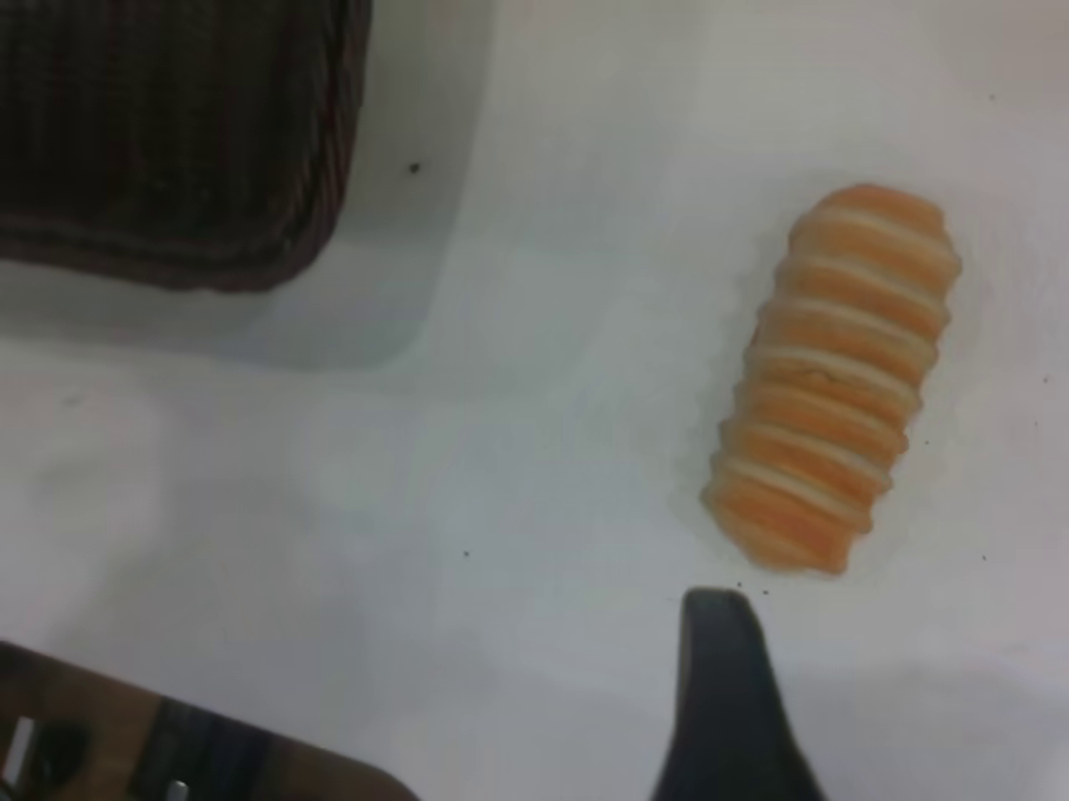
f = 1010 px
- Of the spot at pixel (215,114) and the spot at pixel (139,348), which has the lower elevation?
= spot at pixel (139,348)
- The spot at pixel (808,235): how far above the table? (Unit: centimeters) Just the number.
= 3.4
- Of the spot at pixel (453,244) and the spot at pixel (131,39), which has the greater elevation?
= spot at pixel (131,39)
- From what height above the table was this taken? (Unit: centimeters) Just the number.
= 39.7
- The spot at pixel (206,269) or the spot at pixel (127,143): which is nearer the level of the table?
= spot at pixel (127,143)
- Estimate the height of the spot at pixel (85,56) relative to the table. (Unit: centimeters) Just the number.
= 3.8
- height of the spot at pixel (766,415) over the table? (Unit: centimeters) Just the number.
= 4.1
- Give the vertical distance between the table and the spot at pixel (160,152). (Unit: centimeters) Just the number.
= 3.2
